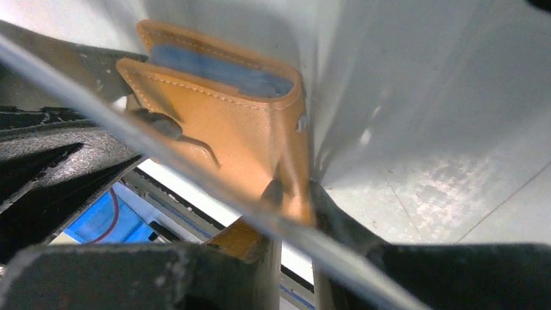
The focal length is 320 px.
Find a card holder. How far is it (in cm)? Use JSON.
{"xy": [239, 118], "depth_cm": 11.6}
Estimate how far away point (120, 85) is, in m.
0.141
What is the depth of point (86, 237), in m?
0.651
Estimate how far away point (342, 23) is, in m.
0.080
